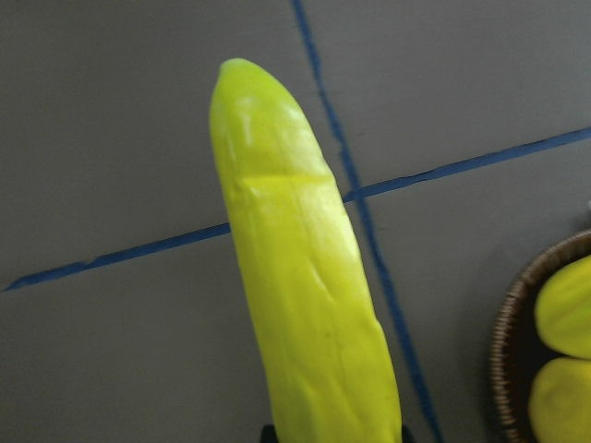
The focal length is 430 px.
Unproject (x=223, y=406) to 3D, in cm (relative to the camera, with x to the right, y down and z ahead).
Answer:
(-6.3, 15.9, 36.3)

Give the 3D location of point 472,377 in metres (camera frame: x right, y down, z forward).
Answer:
(0.144, 0.129, 0.349)

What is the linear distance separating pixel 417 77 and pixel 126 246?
12.91 inches

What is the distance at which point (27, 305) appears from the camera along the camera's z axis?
0.402 metres

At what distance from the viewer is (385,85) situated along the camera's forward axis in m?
0.422

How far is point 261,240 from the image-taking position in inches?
5.34

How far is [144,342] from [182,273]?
69 mm

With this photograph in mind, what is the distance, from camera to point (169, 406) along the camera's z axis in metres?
0.367

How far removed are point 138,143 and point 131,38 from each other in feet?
0.417

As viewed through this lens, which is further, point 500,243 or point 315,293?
point 500,243

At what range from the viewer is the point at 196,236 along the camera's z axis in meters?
0.403

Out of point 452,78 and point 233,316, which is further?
point 452,78

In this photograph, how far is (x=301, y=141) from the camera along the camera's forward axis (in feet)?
0.482

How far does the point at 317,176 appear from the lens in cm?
14.5

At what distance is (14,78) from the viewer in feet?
1.536

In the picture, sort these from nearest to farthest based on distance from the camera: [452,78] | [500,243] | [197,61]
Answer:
[500,243] → [452,78] → [197,61]

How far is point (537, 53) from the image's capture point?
41.5cm

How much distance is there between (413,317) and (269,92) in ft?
0.896

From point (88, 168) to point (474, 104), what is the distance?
1.265 feet

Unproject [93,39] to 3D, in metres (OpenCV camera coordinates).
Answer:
(-0.224, -0.200, 0.471)

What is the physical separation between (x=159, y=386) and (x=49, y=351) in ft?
0.362

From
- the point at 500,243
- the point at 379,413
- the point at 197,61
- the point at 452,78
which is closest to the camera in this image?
the point at 379,413

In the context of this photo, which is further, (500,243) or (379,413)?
(500,243)
